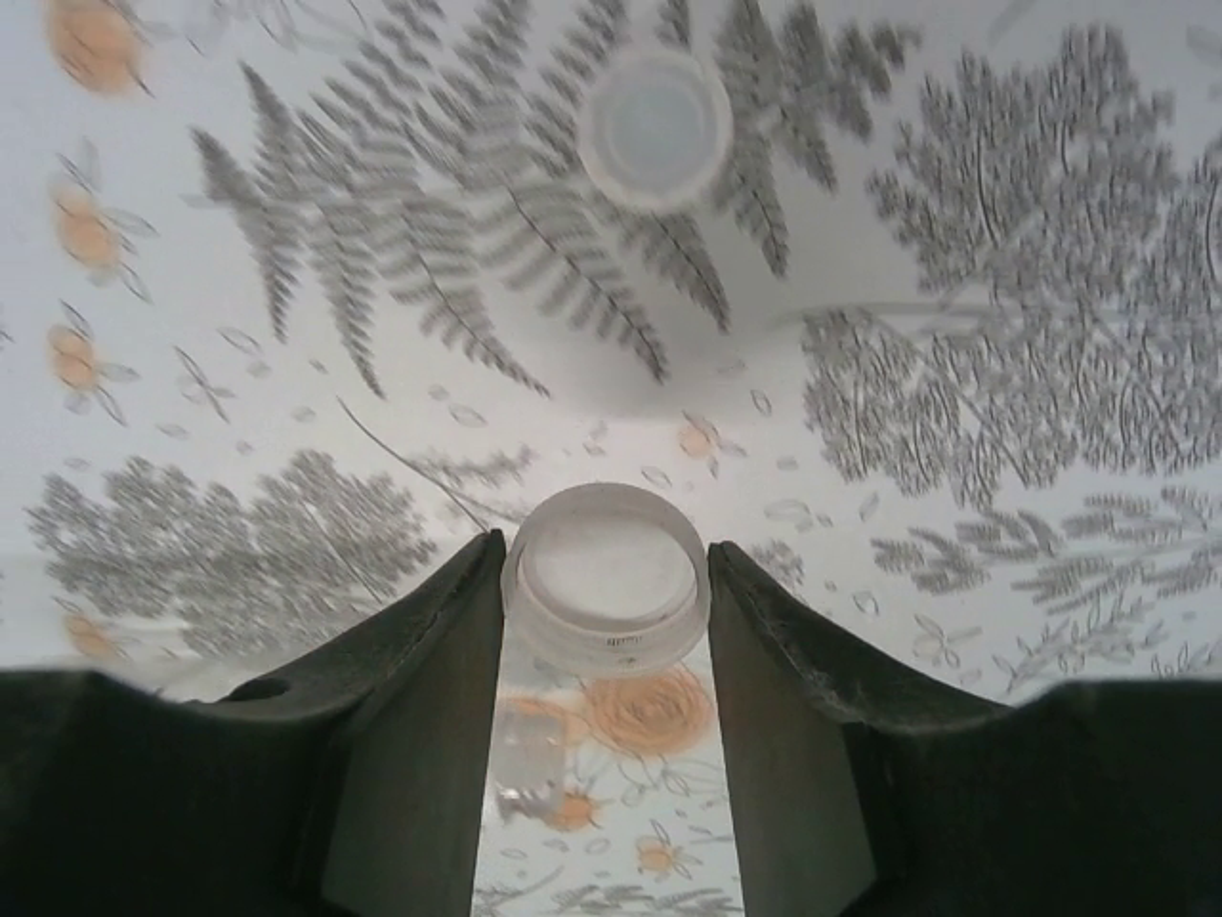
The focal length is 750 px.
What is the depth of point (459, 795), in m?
0.10
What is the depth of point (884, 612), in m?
0.21
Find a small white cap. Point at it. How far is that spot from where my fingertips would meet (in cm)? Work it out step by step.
Where the fingertips would meet: pixel (605, 552), depth ≈ 14.9 cm
Small white cap: pixel (655, 119), depth ≈ 15.9 cm
Ahead = object depth − fingertip depth = 15.9 − 14.9 = 1.0 cm
Right of the fingertips ≈ 1.0 cm
Down from the fingertips ≈ -9.1 cm
Straight-line distance = √(ahead² + right² + down²) = √(1.0² + 1.0² + (-9.1)²) = 9.2 cm
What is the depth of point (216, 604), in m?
0.23
